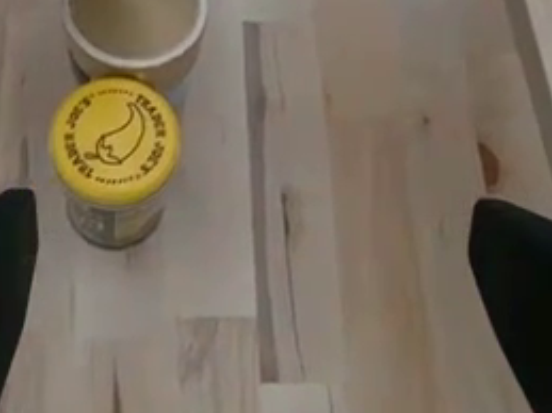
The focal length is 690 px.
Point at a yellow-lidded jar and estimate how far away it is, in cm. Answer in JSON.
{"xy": [116, 126], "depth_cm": 25.7}
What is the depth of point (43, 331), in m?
0.333
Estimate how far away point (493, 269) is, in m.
0.100
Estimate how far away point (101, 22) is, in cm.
27.3
